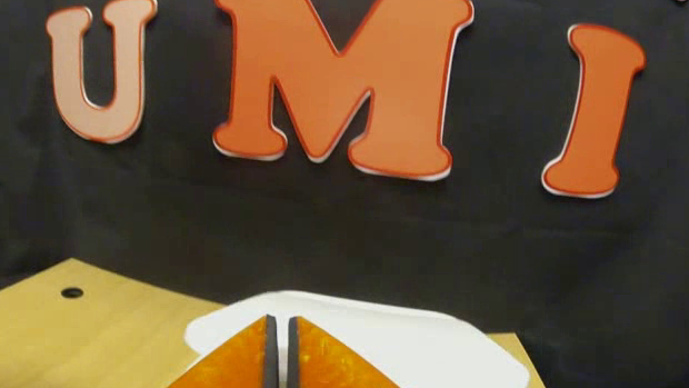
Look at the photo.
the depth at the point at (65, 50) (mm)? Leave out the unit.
470
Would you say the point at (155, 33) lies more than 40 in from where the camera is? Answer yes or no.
No.
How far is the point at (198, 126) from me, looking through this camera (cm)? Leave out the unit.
50.9
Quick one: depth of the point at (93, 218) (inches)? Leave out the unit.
24.0
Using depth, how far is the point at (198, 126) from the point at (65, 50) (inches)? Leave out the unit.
14.1
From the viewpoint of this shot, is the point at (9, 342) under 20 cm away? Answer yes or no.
No.
